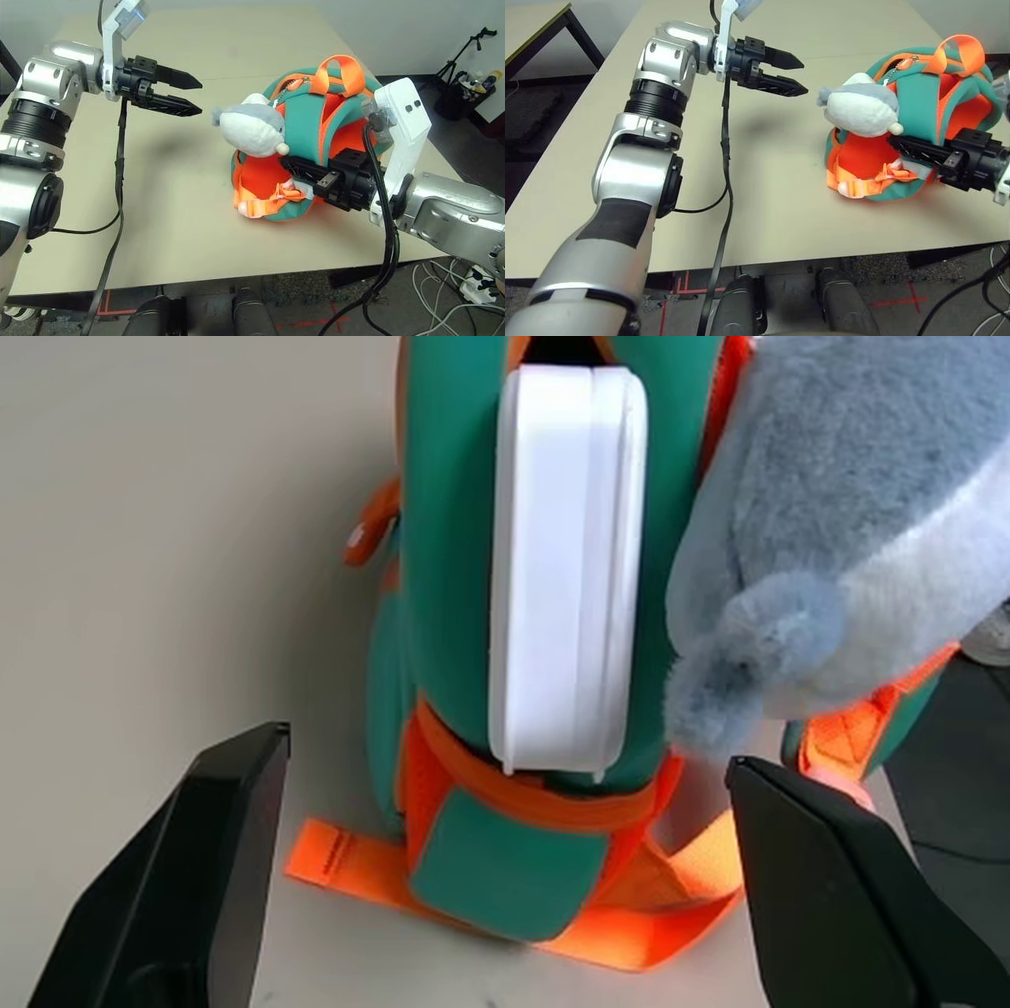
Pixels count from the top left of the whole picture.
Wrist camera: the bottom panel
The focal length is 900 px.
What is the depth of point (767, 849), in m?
0.118
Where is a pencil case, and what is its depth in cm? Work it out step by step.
Position in the image: (565, 565)
Opposite edges: (552, 770), (576, 367)
Size in the image = √((576 − 552)² + (770 − 367)²) = 404 px
Physical size ≈ 8.5 cm
Distance from the camera = focal length × physical size / size in the image = 900 × 8.5 / 404 = 18.9 cm
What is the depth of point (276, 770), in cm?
11.8
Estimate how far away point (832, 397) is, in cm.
15.0
